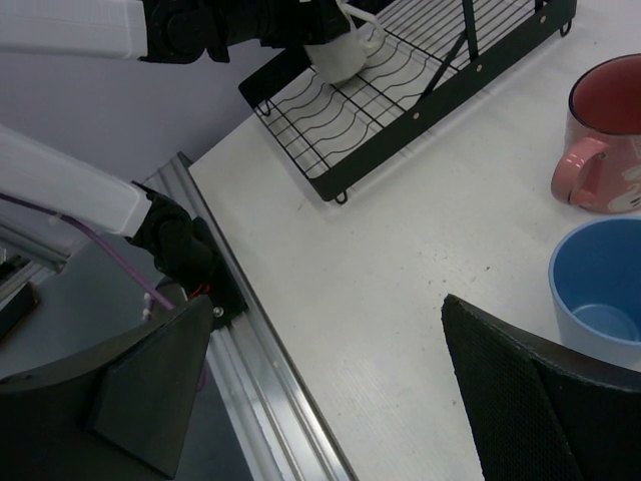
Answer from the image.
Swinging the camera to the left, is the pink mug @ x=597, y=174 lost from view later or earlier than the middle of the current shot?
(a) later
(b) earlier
b
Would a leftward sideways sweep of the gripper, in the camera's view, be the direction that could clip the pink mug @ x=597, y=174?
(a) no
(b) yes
a
